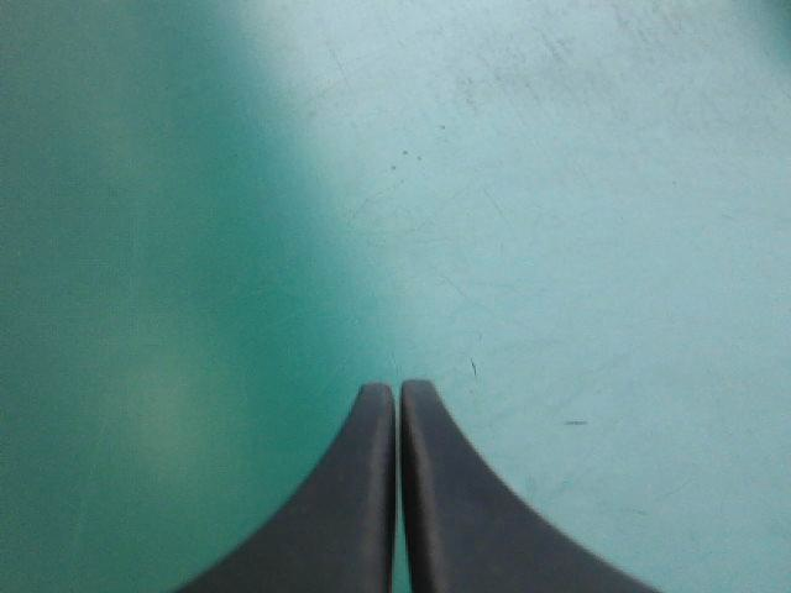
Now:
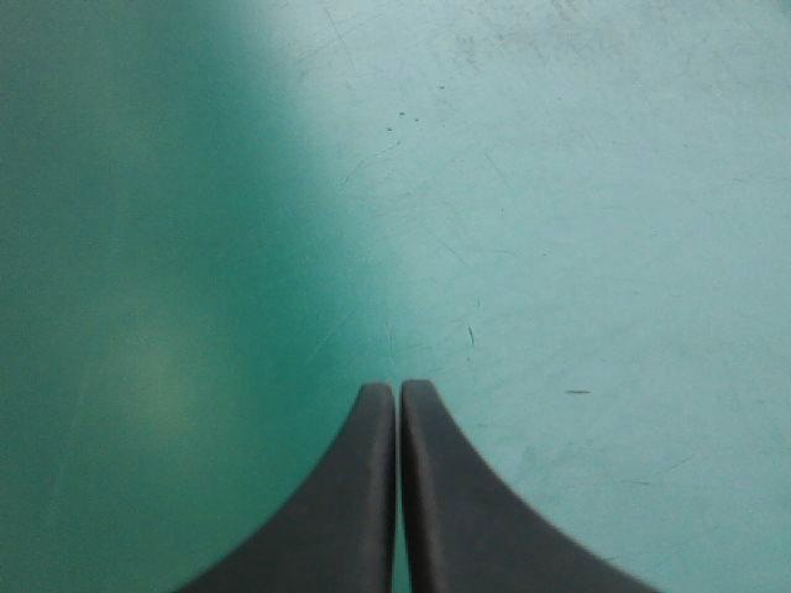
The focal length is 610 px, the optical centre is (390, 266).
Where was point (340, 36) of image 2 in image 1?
[345, 77]
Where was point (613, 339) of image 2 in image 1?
[609, 371]
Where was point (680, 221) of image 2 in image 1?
[671, 257]
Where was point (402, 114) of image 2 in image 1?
[405, 152]
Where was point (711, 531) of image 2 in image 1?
[704, 557]
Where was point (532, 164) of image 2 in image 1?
[529, 202]
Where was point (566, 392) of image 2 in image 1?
[565, 422]
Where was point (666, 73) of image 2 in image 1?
[656, 114]
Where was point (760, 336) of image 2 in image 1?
[749, 368]
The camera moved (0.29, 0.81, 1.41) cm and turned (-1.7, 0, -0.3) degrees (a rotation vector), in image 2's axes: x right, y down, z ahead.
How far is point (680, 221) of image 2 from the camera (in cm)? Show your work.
Match in image 1: (671, 257)
Lens distortion: small
Corrected for the turn = (671, 257) rotated by (1.7, 0, 0.3) degrees = (671, 240)
Shift in y = 240 - 221 = 19 px
Pixels from centre = 240 - 266 = -26 px
Depth = (focal length * move down - pixels from centre * move ahead) / shift = (610 * 0.81 - (-26) * 1.41) / 19 = (494.1 - (-36.66)) / 19 = 530.76 / 19 = 27.9 cm
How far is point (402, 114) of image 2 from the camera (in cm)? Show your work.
Match in image 1: (405, 152)
Lens distortion: small
Corrected for the turn = (405, 152) rotated by (1.7, 0, 0.3) degrees = (406, 133)
Shift in y = 133 - 114 = 19 px
Pixels from centre = 133 - 266 = -133 px
Depth = (focal length * move down - pixels from centre * move ahead) / shift = (610 * 0.81 - (-133) * 1.41) / 19 = (494.1 - (-187.53)) / 19 = 681.63 / 19 = 35.9 cm
